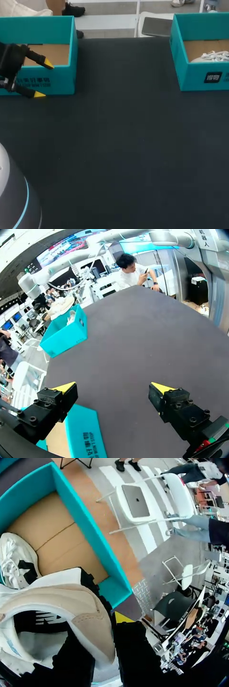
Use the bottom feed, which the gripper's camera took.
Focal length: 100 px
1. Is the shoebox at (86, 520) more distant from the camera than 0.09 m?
yes
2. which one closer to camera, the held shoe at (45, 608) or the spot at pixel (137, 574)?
held shoe at (45, 608)
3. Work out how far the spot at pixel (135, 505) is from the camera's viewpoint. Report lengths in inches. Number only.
26.3
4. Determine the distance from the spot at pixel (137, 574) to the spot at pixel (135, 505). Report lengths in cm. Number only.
94.5
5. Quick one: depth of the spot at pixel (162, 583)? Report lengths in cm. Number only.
171.7
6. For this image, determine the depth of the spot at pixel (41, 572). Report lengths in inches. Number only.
9.8
